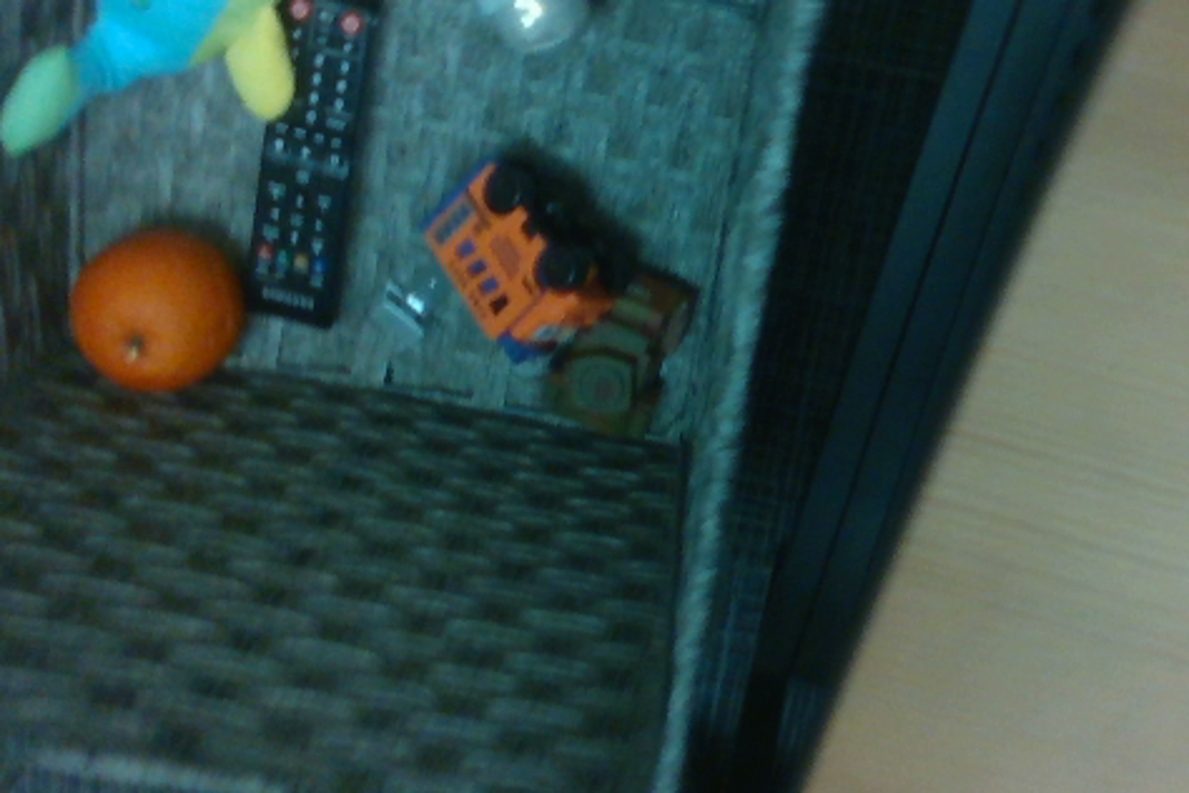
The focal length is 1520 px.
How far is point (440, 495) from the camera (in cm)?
71.5
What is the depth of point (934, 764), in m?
0.316
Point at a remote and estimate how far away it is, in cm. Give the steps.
Location: (332, 13)
Opposite edges: (265, 142), (354, 155)
Size in the image = √((354 - 265)² + (155 - 142)²) = 90 px
Real size ≈ 4.5 cm
Distance from the camera = focal length · real size / size in the image = 1520 · 4.5 / 90 = 76.0 cm
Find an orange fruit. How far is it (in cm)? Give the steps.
Location: (159, 302)
Opposite edges: (114, 244), (203, 378)
Size in the image = √((203 - 114)² + (378 - 244)²) = 161 px
Real size ≈ 7.8 cm
Distance from the camera = focal length · real size / size in the image = 1520 · 7.8 / 161 = 73.6 cm
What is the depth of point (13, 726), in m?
0.546
